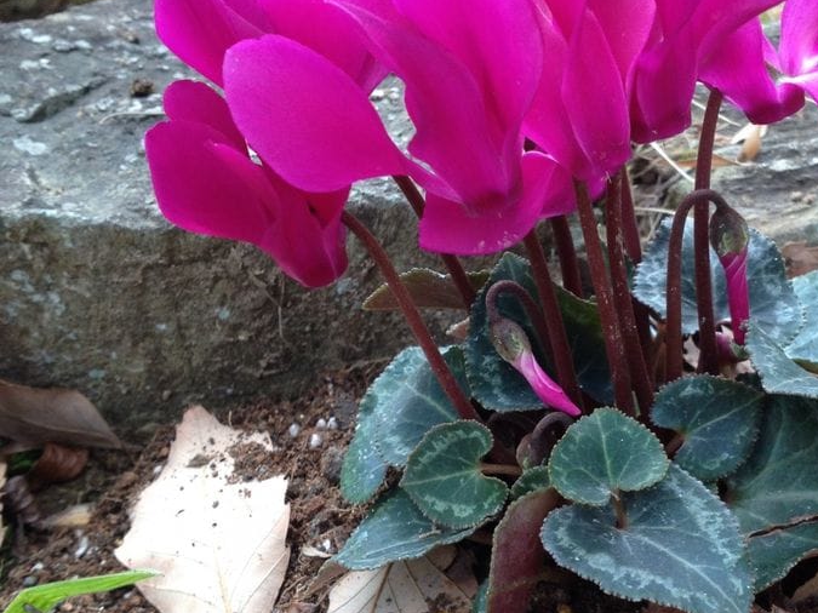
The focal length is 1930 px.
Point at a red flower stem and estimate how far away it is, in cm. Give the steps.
Pixel: (704, 235)
Endpoints: (704, 372), (713, 90)
Size in pixels = sqrt((713 - 704)**2 + (372 - 90)**2) = 282 px
Real size ~ 6.1 cm
Distance from the camera = focal length * real size / size in pixels = 1930 * 6.1 / 282 = 41.7 cm
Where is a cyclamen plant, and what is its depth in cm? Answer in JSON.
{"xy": [532, 183], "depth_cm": 35.7}
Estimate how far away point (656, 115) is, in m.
0.365
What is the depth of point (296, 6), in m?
0.351
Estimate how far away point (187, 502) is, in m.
0.486
